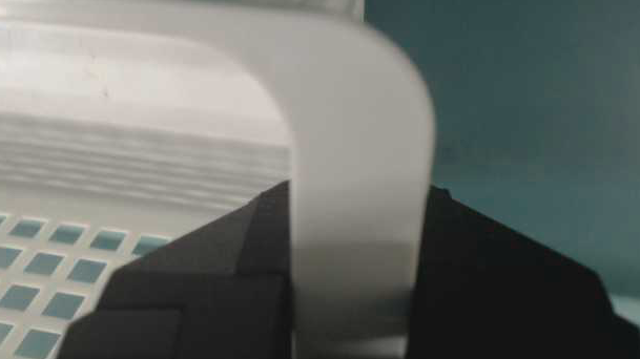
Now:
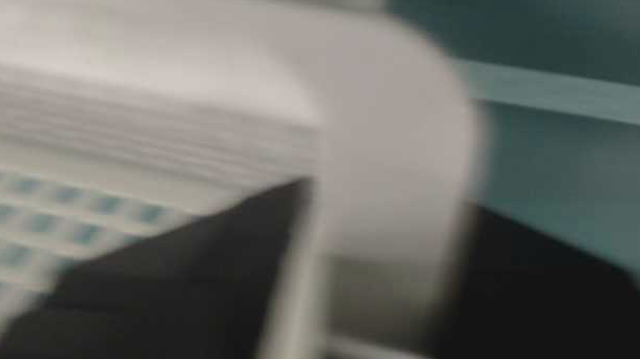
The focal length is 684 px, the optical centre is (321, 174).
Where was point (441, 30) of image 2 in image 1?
hidden
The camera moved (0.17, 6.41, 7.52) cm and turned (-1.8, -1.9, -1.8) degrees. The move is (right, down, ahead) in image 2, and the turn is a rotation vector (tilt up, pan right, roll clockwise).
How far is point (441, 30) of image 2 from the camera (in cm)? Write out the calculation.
Same point in image 1: hidden, so can't triangulate
Depth by eye ~ 19.1 cm
